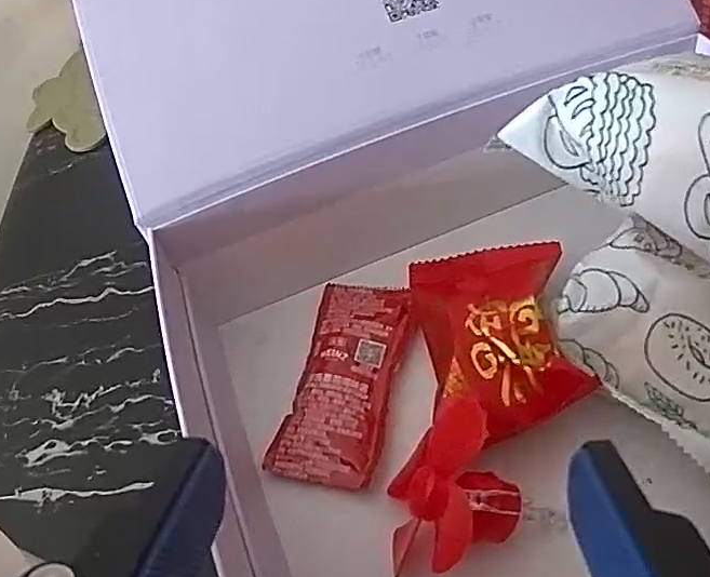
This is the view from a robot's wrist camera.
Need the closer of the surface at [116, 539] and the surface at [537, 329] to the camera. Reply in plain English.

The surface at [116, 539] is nearer.

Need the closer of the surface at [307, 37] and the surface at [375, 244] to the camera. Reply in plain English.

The surface at [307, 37] is nearer.

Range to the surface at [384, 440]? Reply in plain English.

20.6 cm from the camera.

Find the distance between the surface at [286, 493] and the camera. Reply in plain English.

20.2 cm or so.

